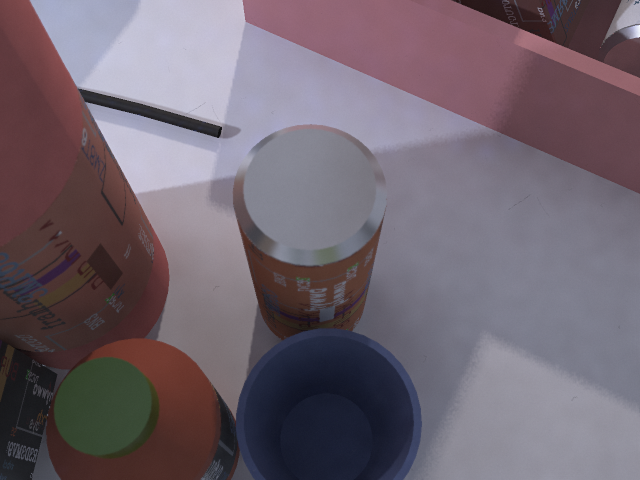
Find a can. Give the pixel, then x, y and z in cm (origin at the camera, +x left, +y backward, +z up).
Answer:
[310,226], at (0.3, -25.6, 0.4)

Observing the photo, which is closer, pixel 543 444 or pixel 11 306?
pixel 11 306

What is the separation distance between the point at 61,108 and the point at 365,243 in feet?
0.342

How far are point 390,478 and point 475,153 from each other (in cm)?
19.5

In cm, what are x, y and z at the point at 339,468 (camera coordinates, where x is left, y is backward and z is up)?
(-0.9, -35.4, -10.5)

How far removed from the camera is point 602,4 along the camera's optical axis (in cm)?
44.6

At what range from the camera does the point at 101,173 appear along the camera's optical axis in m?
0.266

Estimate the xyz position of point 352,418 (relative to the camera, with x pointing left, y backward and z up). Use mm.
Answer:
(-15, -362, -84)

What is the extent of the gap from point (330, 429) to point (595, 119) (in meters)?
0.195

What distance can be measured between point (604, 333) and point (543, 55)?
0.139m

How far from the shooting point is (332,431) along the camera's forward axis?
1.181 feet

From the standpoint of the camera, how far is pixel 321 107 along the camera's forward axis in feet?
1.395

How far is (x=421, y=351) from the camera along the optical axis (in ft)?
1.238

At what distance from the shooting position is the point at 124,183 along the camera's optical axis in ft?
0.995

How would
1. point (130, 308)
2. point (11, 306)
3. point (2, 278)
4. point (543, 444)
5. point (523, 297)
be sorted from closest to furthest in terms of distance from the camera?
point (2, 278), point (11, 306), point (130, 308), point (543, 444), point (523, 297)

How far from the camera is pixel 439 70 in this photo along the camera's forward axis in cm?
39.7

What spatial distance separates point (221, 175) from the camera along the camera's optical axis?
410 mm

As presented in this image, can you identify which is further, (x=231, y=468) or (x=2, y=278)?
(x=231, y=468)
